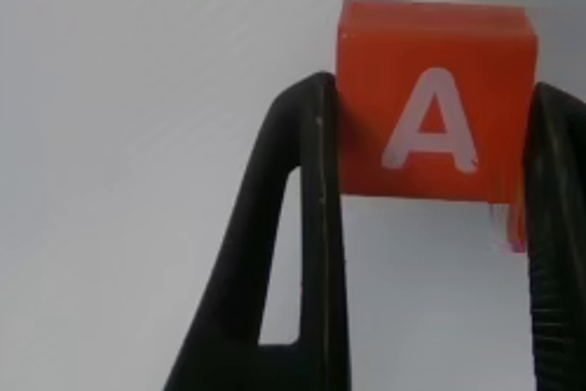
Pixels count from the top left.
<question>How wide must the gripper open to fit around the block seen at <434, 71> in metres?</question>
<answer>0.029 meters</answer>
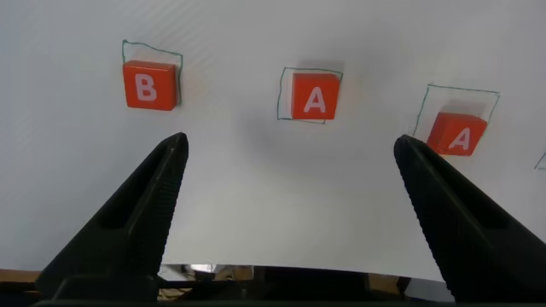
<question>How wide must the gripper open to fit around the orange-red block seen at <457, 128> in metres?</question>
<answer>0.033 meters</answer>
